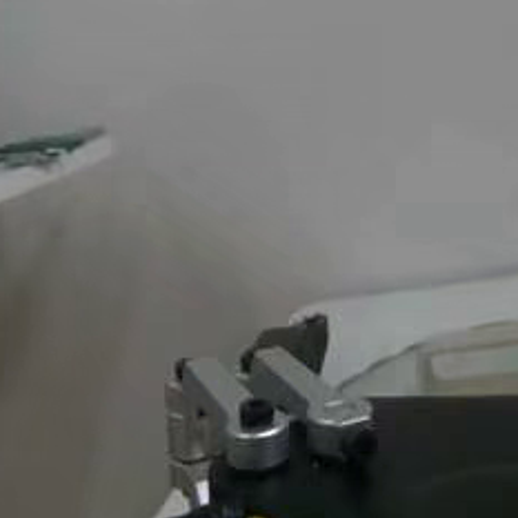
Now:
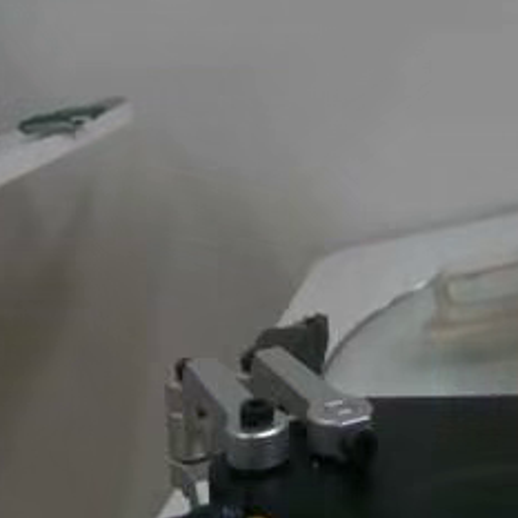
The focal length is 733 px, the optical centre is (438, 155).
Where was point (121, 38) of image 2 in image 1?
[109, 66]
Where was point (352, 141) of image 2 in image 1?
[340, 189]
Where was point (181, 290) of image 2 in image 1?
[149, 330]
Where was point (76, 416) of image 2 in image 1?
[27, 456]
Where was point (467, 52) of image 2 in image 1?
[466, 106]
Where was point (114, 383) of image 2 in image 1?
[70, 424]
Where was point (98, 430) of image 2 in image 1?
[49, 472]
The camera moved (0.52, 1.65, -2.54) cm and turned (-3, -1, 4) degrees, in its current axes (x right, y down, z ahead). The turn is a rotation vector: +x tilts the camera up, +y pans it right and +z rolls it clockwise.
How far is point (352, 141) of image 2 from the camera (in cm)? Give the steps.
In image 1: (340, 189)
Lens distortion: small
Corrected for the turn = (340, 189) rotated by (3, 1, -4) degrees = (354, 157)
Parallax in y = 157 - 141 = 16 px
Pixels from centre = 157 - 155 = 2 px
Depth = (focal length · move down - pixels from centre · move ahead) / parallax = (733 · 1.65 - 2 · (-2.54)) / 16 = (1209.45 - (-5.08)) / 16 = 1214.53 / 16 = 75.9 cm
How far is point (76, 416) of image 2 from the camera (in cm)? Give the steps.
In image 1: (27, 456)
Lens distortion: too large to triangulate
Depth by eye ≈ 90.2 cm
